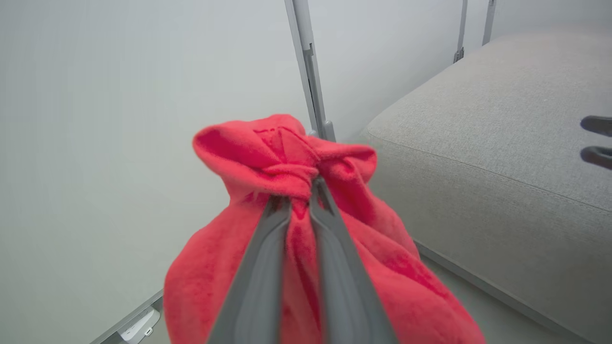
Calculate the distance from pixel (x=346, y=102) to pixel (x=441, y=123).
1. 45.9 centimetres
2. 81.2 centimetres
1
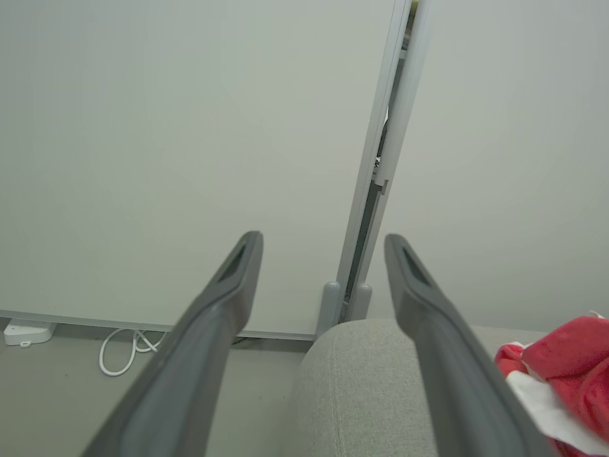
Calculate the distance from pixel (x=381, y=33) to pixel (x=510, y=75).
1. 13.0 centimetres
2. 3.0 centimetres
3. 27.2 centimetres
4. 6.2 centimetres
3
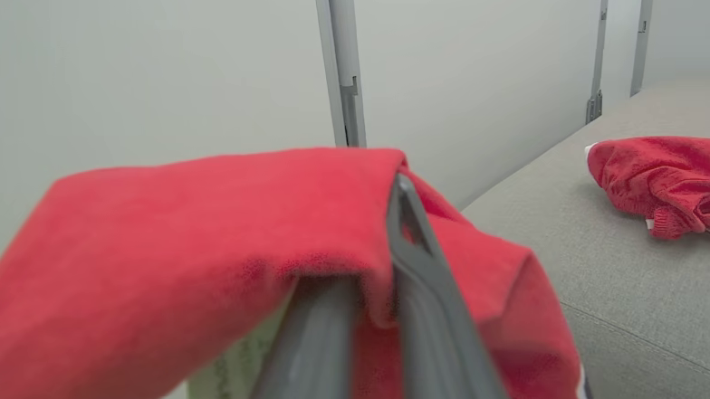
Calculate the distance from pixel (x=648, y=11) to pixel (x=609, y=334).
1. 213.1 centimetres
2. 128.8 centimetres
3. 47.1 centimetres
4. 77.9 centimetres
2
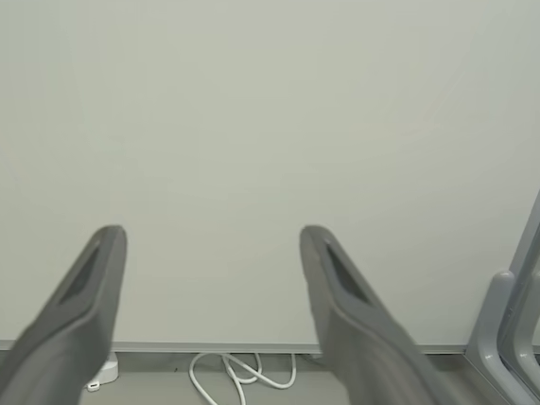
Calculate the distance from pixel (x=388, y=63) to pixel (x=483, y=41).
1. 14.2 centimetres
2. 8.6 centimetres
1
